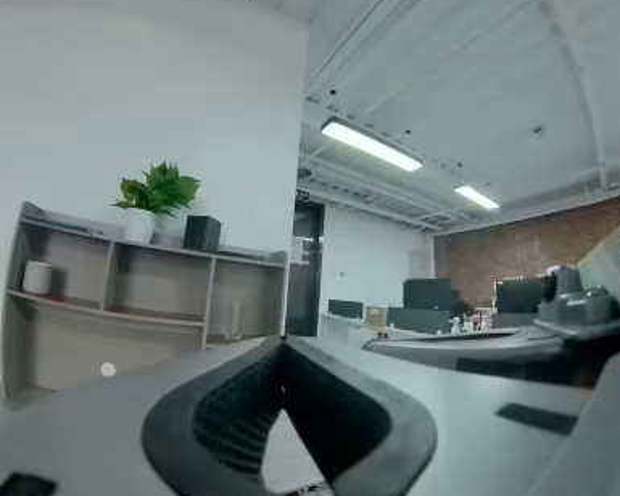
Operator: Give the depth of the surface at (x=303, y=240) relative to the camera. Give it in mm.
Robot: 4031 mm.
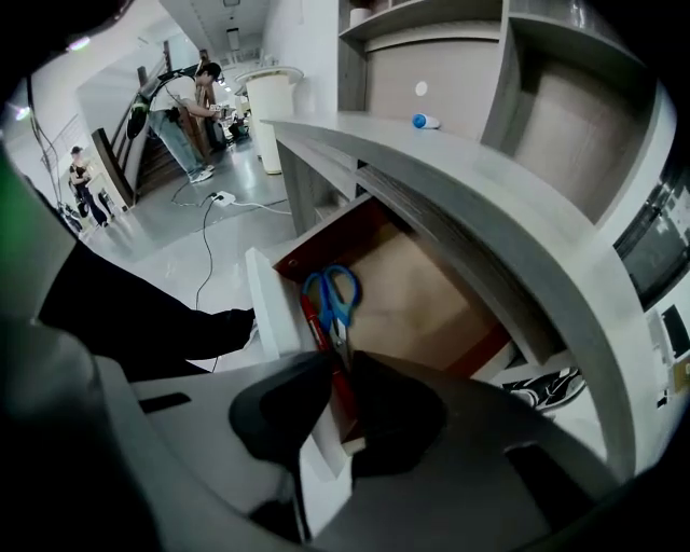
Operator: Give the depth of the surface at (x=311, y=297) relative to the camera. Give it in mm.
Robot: 201 mm.
